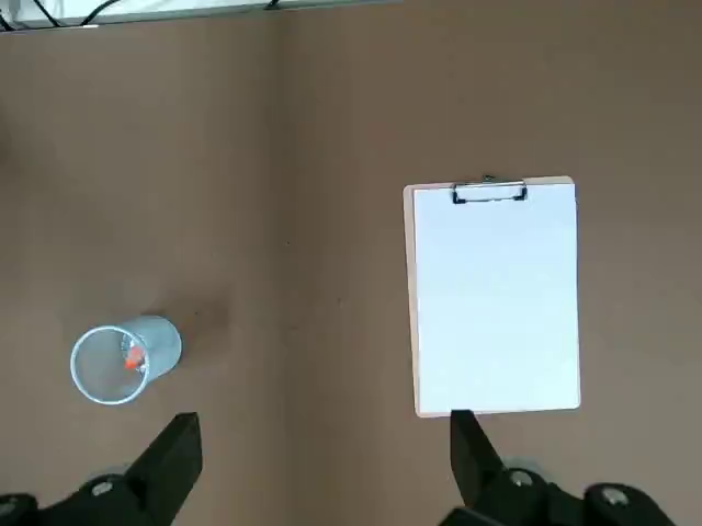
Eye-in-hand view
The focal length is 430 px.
Quick one: depth of the blue cup at [119, 359]?
Options: 1080 millimetres | 533 millimetres | 2186 millimetres
-> 533 millimetres
Could you estimate how far the clipboard at [494, 299] is from the camera?
Options: 565 millimetres | 1242 millimetres | 838 millimetres
-> 565 millimetres
How far is the spot at pixel [555, 49] from me, looking through this camera?
Options: 316 millimetres | 553 millimetres | 968 millimetres
-> 553 millimetres
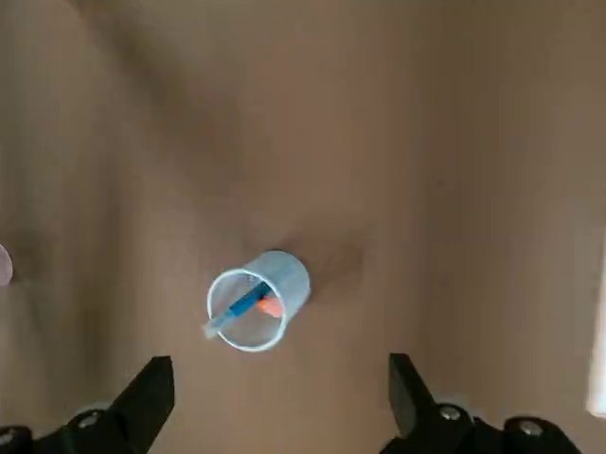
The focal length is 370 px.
Quick one: depth of the blue pen at [239, 306]?
Options: 193 millimetres | 275 millimetres | 393 millimetres | 135 millimetres
-> 393 millimetres
Could you estimate how far the spot at pixel [172, 354] is from the camera?
Options: 352 millimetres | 229 millimetres | 541 millimetres
-> 541 millimetres
How far is the spot at pixel [28, 300] from me, looking through this camera?
Options: 291 millimetres | 1292 millimetres | 138 millimetres | 613 millimetres
-> 613 millimetres
